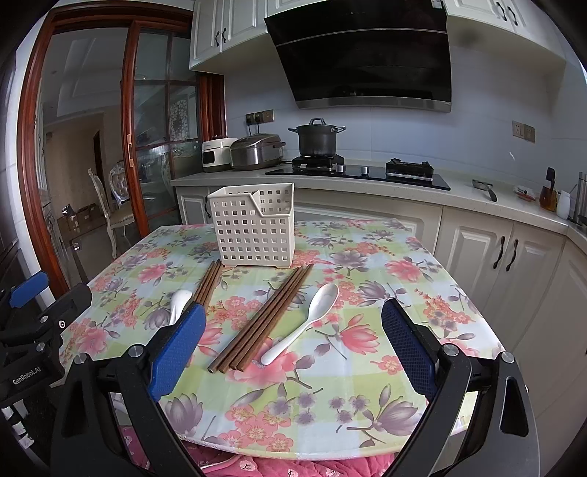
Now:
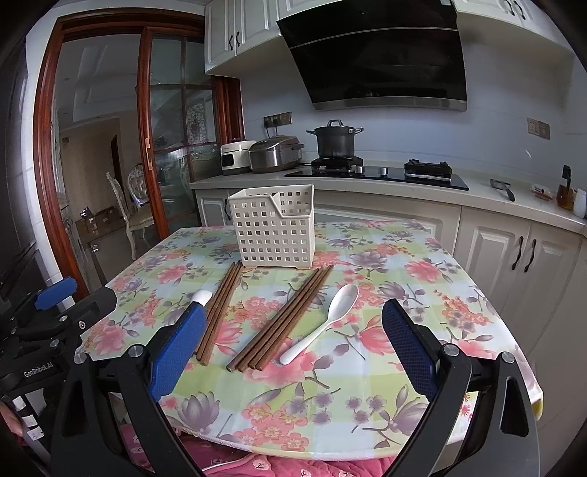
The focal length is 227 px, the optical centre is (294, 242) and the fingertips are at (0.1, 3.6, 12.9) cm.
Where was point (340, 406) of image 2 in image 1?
[323, 406]
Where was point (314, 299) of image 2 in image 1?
[294, 299]
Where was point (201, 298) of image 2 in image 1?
[181, 297]
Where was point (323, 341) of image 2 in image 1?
[303, 341]
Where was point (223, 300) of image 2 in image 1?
[203, 300]
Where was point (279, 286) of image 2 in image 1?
[259, 286]
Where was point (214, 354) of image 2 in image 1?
[196, 355]
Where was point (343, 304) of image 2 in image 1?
[323, 303]
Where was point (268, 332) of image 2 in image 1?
[249, 333]
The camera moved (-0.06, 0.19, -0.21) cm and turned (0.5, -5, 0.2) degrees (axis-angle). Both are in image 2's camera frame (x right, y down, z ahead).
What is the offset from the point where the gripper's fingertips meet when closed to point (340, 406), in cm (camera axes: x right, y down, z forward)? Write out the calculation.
In image 1: (323, 406)
Lens distortion: too large to triangulate
Estimated depth ≈ 18.1 cm
Right of the camera ≈ 4.6 cm
Down from the camera ≈ 16.4 cm
From the fingertips = (right, down, depth) - fingertips = (4.6, 16.4, 18.1) - (0.1, 3.6, 12.9) = (4.5, 12.8, 5.2) cm
Would the fingertips close on that exact spot? no
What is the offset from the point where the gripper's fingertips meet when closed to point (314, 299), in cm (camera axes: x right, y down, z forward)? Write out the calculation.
In image 1: (294, 299)
Lens distortion: small
Without the rotation = (294, 299) rotated by (-0.5, 5, -0.2) degrees = (314, 301)
Parallax in y = 301 - 299 = 2 px, too small to triangulate
Estimated depth ≈ 34.8 cm
Right of the camera ≈ 3.1 cm
Down from the camera ≈ 9.0 cm
From the fingertips = (right, down, depth) - fingertips = (3.1, 9.0, 34.8) - (0.1, 3.6, 12.9) = (3.0, 5.4, 21.9) cm
Would the fingertips close on that exact spot? no
